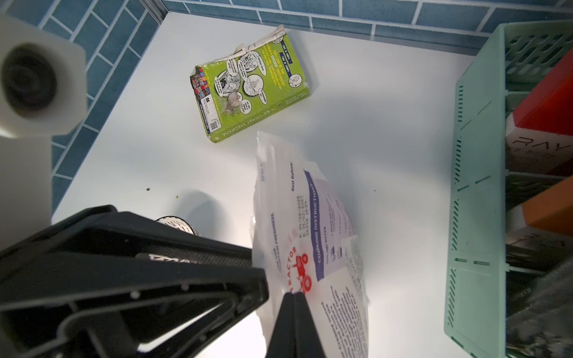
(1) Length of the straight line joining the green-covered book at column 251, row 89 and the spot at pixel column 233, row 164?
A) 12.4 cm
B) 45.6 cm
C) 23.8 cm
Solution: A
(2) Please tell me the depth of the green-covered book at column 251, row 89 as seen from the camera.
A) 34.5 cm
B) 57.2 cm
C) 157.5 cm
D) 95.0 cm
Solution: A
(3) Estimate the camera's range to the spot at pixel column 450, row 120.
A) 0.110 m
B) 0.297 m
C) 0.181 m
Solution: B
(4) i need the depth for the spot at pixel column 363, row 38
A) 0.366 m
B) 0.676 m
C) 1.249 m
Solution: A
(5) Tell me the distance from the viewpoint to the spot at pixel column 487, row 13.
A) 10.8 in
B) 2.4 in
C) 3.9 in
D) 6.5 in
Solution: A
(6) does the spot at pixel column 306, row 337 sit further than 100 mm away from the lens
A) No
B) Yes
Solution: A
